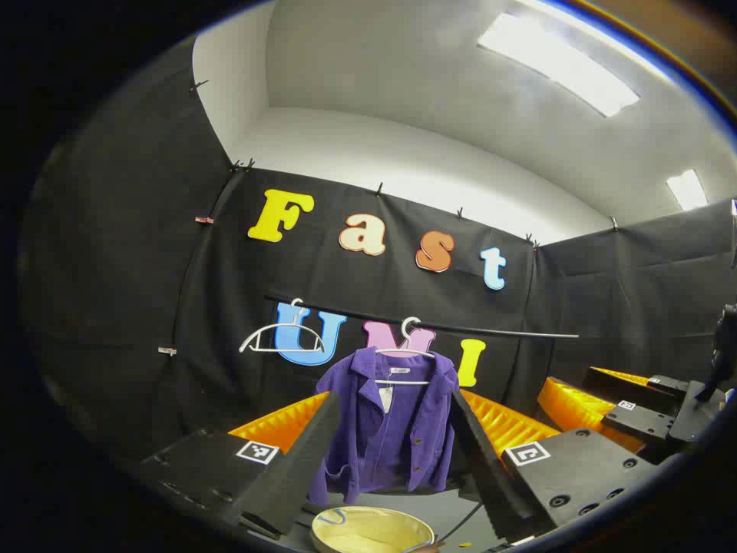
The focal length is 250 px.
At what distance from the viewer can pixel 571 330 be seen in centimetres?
76.9

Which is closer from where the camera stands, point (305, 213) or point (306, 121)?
point (305, 213)

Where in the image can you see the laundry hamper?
(371, 528)

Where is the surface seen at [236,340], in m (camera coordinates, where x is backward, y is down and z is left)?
(-1.033, 0.342, 0.651)

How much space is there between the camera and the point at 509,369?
3.694 feet

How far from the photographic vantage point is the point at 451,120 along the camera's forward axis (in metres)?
1.66

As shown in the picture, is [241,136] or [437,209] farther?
[241,136]

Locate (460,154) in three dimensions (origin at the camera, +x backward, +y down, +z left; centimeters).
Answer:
(-186.3, -126.7, -79.3)

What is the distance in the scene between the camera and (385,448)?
0.56 m

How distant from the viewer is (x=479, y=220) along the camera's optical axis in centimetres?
139.7

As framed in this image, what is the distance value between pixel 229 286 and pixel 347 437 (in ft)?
3.11

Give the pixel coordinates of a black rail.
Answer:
(490, 331)

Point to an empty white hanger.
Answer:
(275, 339)

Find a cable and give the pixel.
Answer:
(463, 521)

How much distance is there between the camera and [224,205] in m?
1.17

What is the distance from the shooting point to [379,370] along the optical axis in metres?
0.59

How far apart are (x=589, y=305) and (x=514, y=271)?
1.871 feet

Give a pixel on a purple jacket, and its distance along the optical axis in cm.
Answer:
(390, 430), 57.2 cm

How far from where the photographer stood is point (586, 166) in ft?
4.49

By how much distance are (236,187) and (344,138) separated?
1.13 metres

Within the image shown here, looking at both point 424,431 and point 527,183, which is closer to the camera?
point 424,431

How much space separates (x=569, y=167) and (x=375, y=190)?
1.94 metres
